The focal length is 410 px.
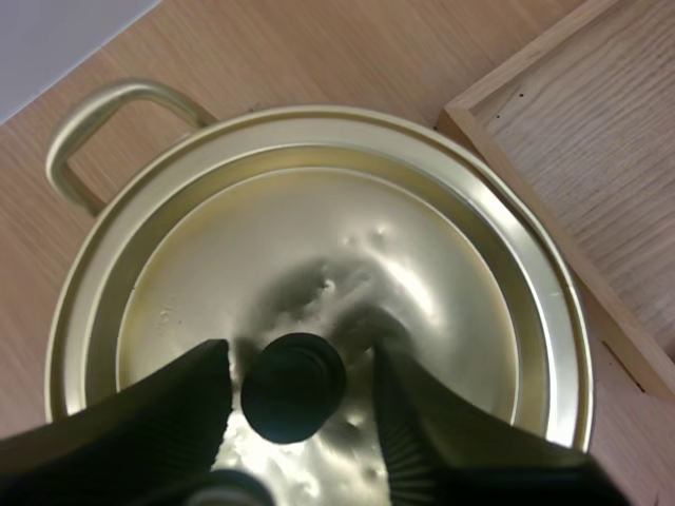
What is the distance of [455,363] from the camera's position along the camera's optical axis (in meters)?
0.13

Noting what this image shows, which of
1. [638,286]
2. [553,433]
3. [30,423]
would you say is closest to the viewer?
[553,433]

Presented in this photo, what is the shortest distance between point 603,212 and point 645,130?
0.143 feet

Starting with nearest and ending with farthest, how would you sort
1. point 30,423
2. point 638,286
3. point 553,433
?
point 553,433 < point 638,286 < point 30,423

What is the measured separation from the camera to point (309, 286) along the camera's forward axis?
137 mm

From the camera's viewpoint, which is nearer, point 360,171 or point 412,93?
point 360,171

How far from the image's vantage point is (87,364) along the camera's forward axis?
0.444 feet

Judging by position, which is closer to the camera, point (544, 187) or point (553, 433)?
point (553, 433)

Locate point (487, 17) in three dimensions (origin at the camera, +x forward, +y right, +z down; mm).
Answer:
(208, 73, -120)

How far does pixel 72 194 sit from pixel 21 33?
163 millimetres

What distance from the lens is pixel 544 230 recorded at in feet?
0.41

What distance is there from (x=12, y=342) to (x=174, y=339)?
0.14m

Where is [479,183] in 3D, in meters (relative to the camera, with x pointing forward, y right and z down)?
(0.128, 0.042, -0.021)

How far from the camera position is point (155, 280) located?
0.14m

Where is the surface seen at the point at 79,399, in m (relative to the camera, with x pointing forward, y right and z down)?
(0.134, -0.088, 0.049)

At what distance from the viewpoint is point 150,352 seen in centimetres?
14.0

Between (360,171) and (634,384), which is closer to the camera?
(360,171)

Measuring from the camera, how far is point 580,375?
0.12 metres

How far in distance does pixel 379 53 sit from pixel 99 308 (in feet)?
0.57

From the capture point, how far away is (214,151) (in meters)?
0.14

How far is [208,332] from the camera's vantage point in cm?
13.9

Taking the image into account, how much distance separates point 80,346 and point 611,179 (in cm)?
22.8

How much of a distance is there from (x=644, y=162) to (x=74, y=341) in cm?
24.6
